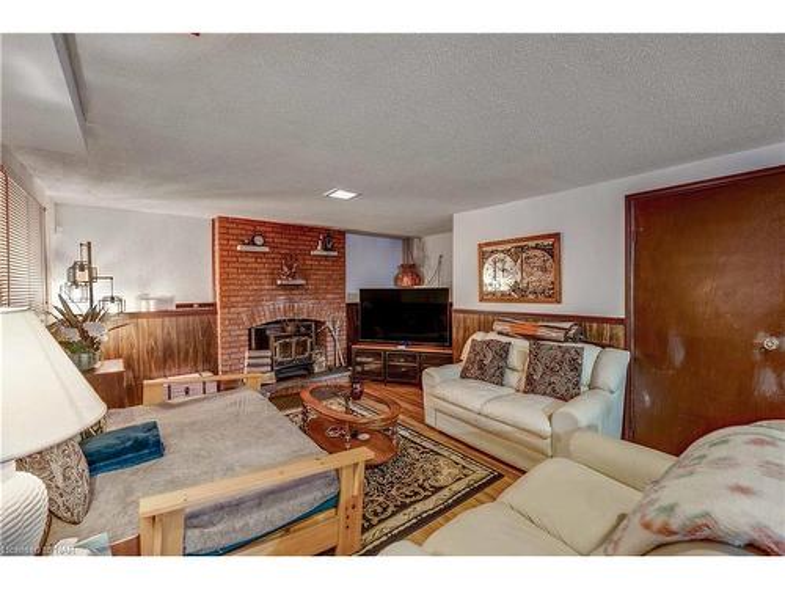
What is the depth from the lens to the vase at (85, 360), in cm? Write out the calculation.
Edge pixels: (68, 355), (99, 355)
True size parallel to the image plane ~ 23.7 cm
Size in the image = 99 - 68 = 31 px
Focal length ~ 340 px
Depth = focal length * true size / size in the image = 340 * 23.7 / 31 = 259.9 cm
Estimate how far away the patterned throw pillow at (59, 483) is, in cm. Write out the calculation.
Edge pixels: (48, 448), (77, 524)
True size parallel to the image plane ~ 29.8 cm
Size in the image = sqrt((77 - 48)**2 + (524 - 448)**2) = 81 px
Depth = focal length * true size / size in the image = 340 * 29.8 / 81 = 125.1 cm
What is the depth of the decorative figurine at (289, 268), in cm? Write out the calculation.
Edge pixels: (289, 253), (289, 279)
True size parallel to the image plane ~ 35.3 cm
Size in the image = 279 - 253 = 26 px
Depth = focal length * true size / size in the image = 340 * 35.3 / 26 = 461.6 cm
